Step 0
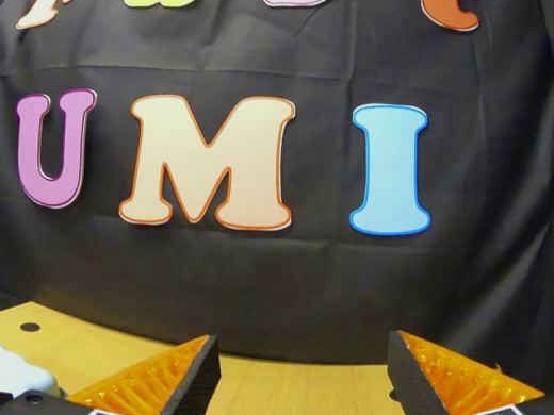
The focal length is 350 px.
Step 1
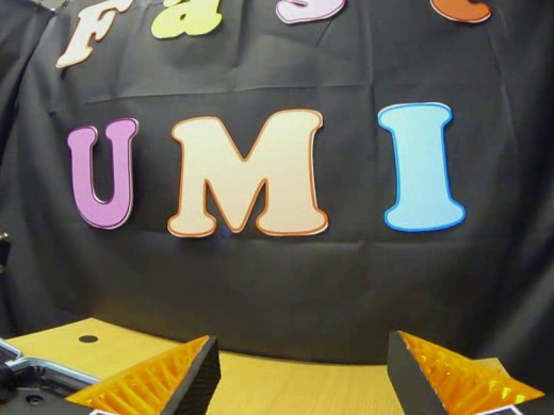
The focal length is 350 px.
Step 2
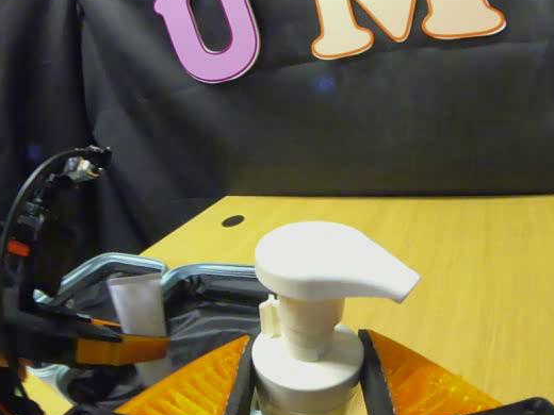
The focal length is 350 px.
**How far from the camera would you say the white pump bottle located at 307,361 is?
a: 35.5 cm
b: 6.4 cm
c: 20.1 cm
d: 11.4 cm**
d

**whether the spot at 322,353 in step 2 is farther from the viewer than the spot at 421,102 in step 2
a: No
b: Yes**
a

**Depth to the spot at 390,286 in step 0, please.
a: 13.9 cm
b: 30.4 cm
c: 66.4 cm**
c

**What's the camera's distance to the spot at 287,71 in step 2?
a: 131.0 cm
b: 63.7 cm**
b

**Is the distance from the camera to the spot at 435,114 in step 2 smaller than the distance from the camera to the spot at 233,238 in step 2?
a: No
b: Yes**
b

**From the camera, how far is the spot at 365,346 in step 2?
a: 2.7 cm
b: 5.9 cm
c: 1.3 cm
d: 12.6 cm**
d

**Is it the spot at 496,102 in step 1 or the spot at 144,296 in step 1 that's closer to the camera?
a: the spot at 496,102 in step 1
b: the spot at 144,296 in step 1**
a

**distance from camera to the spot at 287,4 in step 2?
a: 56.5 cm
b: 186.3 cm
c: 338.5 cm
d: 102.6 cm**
a

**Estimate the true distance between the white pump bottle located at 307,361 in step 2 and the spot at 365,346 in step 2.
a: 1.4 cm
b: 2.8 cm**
b

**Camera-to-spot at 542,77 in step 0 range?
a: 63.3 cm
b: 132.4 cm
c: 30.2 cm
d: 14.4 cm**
a

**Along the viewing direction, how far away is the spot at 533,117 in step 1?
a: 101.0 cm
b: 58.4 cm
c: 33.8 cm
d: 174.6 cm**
b

